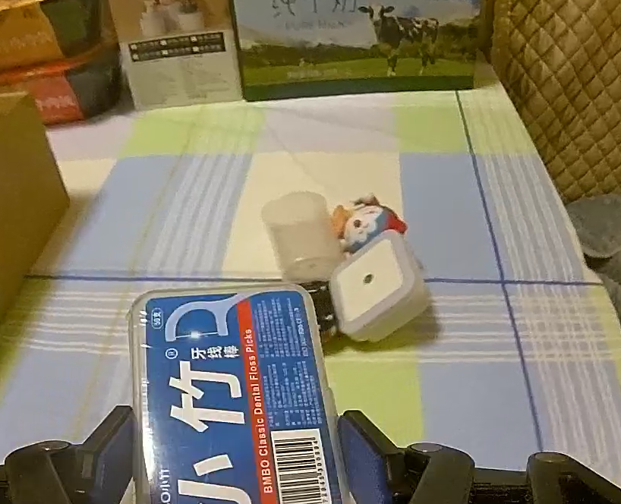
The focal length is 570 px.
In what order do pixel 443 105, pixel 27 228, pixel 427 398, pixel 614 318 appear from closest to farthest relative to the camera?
pixel 427 398
pixel 614 318
pixel 27 228
pixel 443 105

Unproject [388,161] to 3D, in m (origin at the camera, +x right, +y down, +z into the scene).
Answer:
(0.076, -0.088, 0.545)

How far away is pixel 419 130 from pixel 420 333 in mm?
269

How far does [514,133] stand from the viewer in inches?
22.80

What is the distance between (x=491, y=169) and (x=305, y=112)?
214mm

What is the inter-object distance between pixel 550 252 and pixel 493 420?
0.568 feet

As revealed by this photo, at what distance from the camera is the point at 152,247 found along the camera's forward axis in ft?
1.542

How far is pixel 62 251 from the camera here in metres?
0.472

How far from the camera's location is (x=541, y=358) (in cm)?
37.2

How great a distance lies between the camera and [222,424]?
12.7 centimetres

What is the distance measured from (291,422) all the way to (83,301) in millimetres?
345

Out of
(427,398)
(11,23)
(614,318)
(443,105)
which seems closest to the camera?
(427,398)

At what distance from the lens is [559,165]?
78.1 cm

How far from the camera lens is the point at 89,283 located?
1.451 feet

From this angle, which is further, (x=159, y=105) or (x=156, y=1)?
(x=159, y=105)

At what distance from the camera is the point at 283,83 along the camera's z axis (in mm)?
630

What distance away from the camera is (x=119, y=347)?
392 millimetres

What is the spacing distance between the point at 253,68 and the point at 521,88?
1.190 ft

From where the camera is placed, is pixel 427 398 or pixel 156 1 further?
pixel 156 1

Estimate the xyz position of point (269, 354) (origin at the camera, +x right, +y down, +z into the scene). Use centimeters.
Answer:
(-1.0, 2.6, 14.2)

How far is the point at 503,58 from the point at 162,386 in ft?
2.304

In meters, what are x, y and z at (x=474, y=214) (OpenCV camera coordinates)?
(0.145, -0.034, 0.485)

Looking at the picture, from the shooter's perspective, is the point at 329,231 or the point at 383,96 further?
the point at 383,96
